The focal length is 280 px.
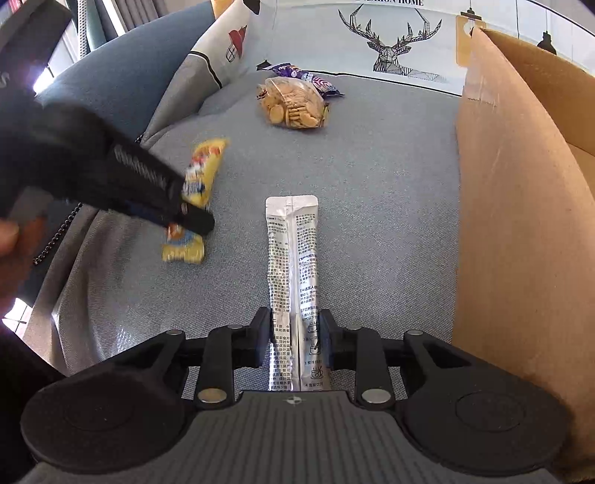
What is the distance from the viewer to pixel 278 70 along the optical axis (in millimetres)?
347

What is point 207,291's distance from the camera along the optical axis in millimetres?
192

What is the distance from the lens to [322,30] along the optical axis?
0.408 m

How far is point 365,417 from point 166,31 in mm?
459

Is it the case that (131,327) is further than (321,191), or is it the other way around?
(321,191)

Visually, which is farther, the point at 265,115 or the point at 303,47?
the point at 303,47

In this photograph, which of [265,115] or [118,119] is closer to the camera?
[118,119]

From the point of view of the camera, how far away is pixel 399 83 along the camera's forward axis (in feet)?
1.090

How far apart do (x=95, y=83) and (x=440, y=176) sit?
0.380m

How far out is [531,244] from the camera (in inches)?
3.02

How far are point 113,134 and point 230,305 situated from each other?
13.1cm

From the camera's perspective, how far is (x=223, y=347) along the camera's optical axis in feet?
0.260

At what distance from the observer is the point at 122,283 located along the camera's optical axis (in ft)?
0.668

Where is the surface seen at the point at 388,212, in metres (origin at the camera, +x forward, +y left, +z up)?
(0.212, -0.074, 0.030)

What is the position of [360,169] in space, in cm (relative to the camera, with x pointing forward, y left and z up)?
(24.2, -6.0, 7.3)

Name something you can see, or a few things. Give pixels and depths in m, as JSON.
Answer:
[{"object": "open cardboard box", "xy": [521, 208], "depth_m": 0.089}, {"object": "deer-print cushion", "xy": [394, 33], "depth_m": 0.368}, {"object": "silver stick packet", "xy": [292, 253], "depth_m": 0.160}]

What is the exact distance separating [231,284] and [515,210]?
0.179 meters

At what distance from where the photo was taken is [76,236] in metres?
0.211
